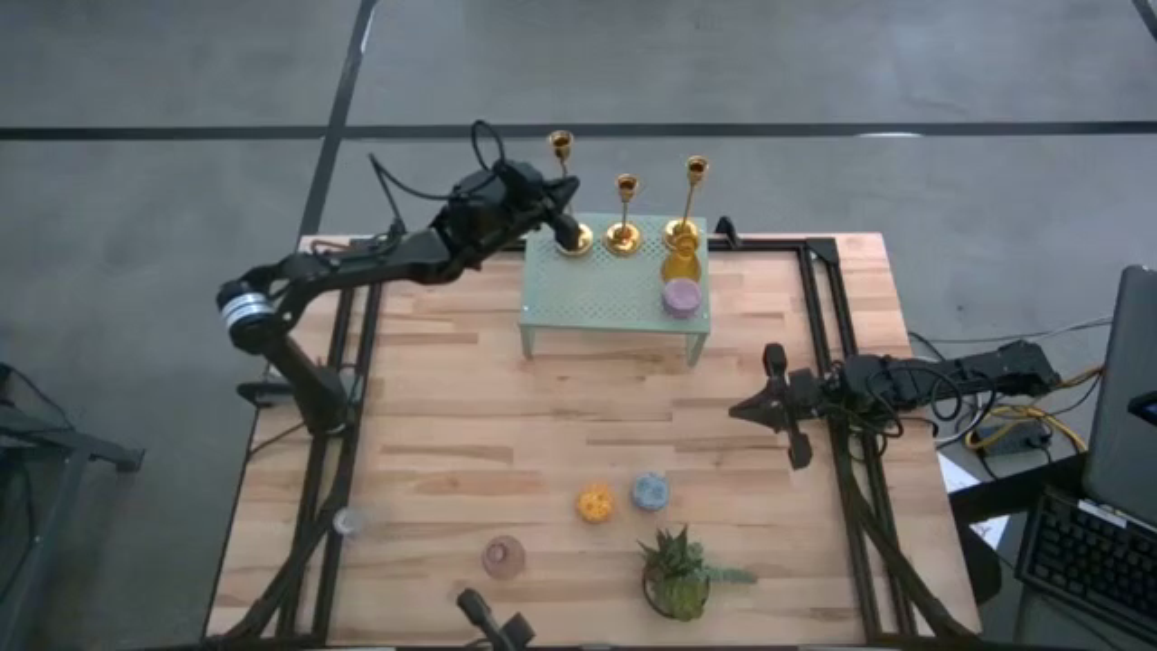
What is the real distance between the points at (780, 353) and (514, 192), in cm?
47.2
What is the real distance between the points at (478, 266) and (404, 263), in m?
0.125
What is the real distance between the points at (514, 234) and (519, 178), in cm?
8.5
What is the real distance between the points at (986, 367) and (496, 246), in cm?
74.5
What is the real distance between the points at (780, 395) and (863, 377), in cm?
13.3
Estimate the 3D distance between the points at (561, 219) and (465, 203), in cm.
14.4
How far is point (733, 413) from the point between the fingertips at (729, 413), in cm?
0.8
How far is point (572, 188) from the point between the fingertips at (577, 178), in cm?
2.4
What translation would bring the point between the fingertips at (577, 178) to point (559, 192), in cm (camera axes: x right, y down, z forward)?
-2.7, 3.1, -3.4
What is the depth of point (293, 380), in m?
0.839
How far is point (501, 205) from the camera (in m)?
0.841
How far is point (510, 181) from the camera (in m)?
0.816
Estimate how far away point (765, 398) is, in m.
0.878
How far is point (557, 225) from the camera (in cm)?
82.9
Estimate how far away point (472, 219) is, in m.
0.764
